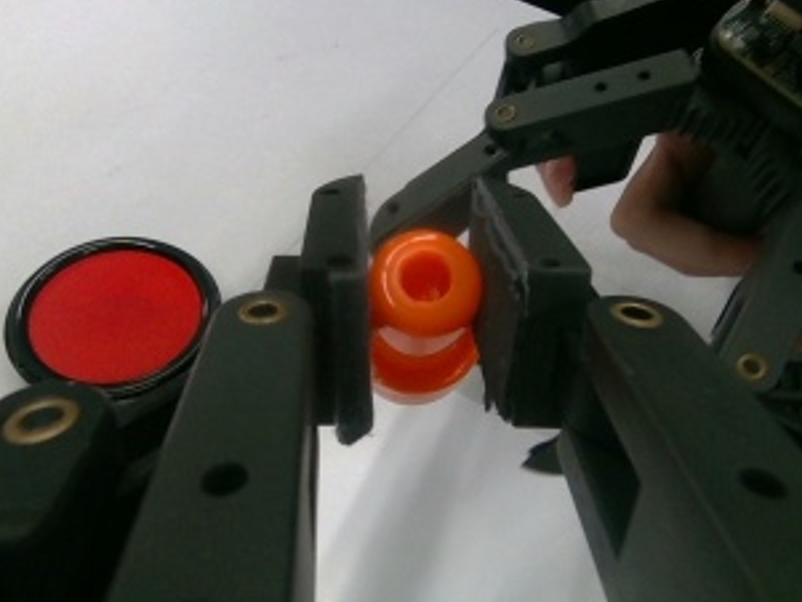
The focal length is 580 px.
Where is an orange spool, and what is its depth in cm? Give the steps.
Location: (422, 270)
Opposite edges: (426, 233), (426, 400)
Apparent size = 400 - 233 = 167 px
True size ≈ 3.1 cm
Depth = focal length · true size / apparent size = 580 · 3.1 / 167 = 10.8 cm
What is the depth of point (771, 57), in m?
0.128
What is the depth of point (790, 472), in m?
0.052
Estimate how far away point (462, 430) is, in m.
0.208
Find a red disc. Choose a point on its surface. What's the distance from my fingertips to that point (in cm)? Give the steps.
Where the fingertips would meet: at (404, 257), depth ≈ 10.8 cm
Red disc: at (118, 304), depth ≈ 20.0 cm
Ahead = object depth - fingertip depth = 20.0 - 10.8 = 9.2 cm
Right of the fingertips ≈ -9.5 cm
Down from the fingertips ≈ 1.2 cm
Distance = √(ahead² + right² + down²) = √(9.2² + (-9.5)² + 1.2²) = 13.3 cm
